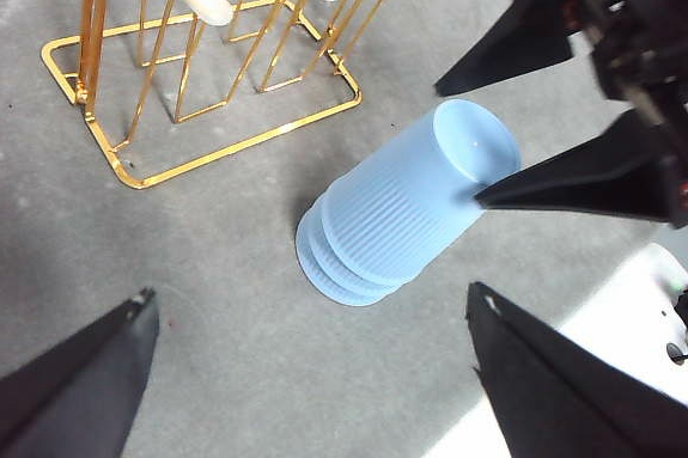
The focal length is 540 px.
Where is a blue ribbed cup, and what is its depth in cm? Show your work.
Location: (402, 206)
Edge pixels: (366, 159), (447, 245)
Size in the image = √((447 − 366)² + (245 − 159)²) = 118 px
Physical size ≈ 6.9 cm
Depth = focal length × physical size / size in the image = 540 × 6.9 / 118 = 31.6 cm
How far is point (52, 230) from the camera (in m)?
0.327
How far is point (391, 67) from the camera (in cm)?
53.7
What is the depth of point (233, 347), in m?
0.335
